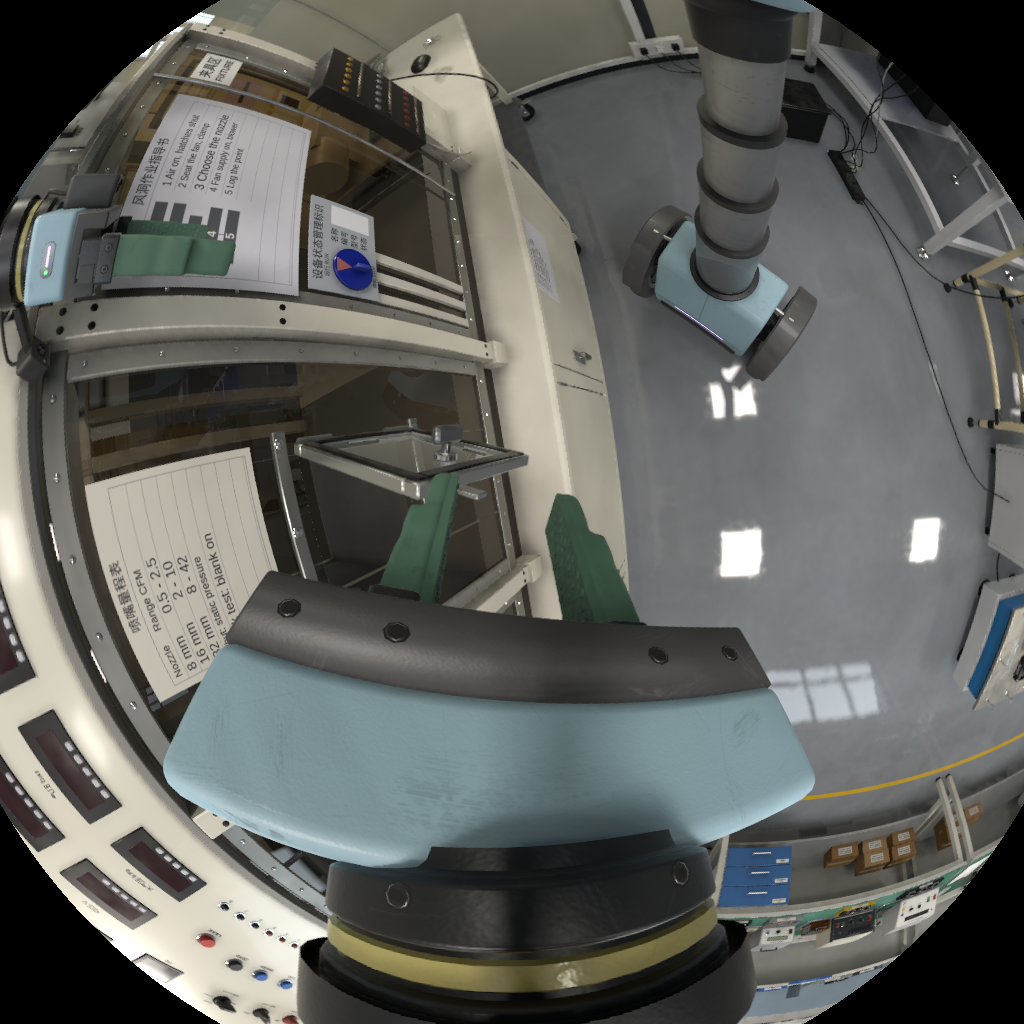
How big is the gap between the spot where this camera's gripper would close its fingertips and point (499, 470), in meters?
0.169

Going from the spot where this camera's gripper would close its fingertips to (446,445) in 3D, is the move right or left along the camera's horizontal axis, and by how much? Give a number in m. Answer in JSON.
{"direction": "left", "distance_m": 0.054}

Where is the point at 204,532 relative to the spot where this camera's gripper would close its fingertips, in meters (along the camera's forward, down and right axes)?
(0.063, 0.020, -0.250)

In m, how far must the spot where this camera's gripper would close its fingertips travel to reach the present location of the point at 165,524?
0.271

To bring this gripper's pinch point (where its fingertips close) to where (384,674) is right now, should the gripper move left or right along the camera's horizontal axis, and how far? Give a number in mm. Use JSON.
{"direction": "left", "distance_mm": 16}

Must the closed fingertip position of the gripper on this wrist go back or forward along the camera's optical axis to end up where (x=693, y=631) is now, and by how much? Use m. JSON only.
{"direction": "back", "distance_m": 0.082}

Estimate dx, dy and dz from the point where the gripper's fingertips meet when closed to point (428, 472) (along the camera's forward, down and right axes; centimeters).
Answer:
(9.2, -2.4, -5.5)

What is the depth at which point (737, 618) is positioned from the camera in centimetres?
121.8

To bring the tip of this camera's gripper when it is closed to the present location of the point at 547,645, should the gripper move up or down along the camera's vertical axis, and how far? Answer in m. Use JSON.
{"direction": "down", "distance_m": 0.028}

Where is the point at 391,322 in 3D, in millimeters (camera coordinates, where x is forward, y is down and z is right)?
(386, -238, -152)

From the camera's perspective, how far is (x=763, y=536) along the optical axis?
1.108 meters

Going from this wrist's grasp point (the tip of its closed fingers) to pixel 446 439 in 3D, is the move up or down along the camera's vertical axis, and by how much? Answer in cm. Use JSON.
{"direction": "up", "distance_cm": 5.9}

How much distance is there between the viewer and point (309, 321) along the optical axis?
0.284 m

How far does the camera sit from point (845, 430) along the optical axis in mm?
857

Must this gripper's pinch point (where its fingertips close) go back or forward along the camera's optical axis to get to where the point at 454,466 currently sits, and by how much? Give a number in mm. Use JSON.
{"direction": "forward", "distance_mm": 118}

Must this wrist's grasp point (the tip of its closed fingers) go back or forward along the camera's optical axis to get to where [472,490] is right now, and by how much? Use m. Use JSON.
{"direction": "forward", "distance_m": 0.156}

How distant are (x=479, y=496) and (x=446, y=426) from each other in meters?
0.068

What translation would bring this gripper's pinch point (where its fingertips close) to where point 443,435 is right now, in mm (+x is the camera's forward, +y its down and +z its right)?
(142, -62, -55)
